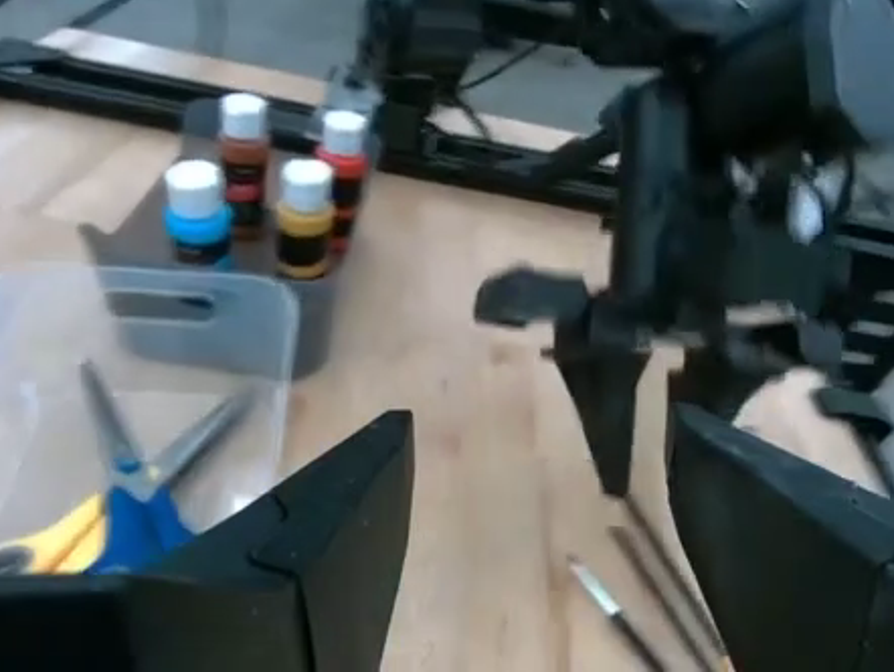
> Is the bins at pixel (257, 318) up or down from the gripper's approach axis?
Down.
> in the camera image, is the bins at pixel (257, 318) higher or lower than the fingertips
Higher.
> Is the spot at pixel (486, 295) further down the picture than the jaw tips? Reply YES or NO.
NO.
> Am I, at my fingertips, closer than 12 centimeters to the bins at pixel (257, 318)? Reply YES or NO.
NO.
